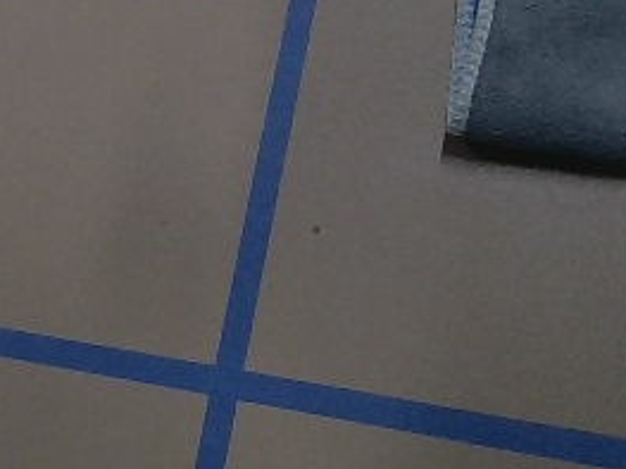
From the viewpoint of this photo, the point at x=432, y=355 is 36.6 centimeters away.
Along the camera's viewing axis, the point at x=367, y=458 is 36.1 centimeters out.
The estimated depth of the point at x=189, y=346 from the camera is 37.6 centimeters.
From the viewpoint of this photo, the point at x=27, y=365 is 38.1 centimeters away.
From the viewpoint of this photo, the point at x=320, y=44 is 39.7 centimeters away.
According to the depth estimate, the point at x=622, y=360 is 35.9 centimeters from the camera.
